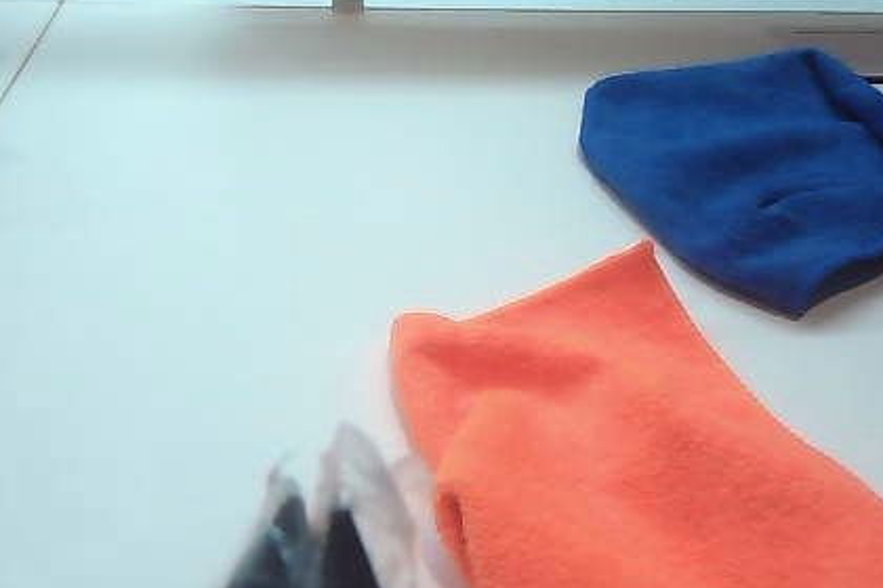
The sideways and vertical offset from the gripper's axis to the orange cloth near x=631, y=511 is 7.4 cm right and 14.7 cm down.
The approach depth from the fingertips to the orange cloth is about 13.1 cm.
